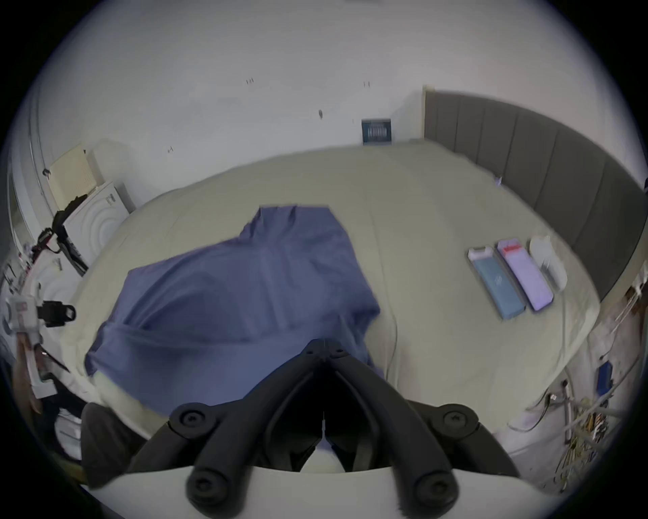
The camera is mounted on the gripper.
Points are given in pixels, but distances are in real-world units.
> Quick check: how far is point (305,377) from point (471,176)? Tell me briefly.
The distance is about 86.5 centimeters.
> Tell me the distance between the camera and point (234,363). Tell me briefly.
22.2 centimeters from the camera.
> camera-to-point (368,303) minus camera-to-point (305,377)? Tell me briefly.
It's 19.2 centimeters deeper.
> Is point (337,165) at less than 60 centimeters from the camera?
No.
> Which of point (304,226) and point (471,176) is at the greater distance from the camera? Tell me briefly.
Farther: point (471,176)
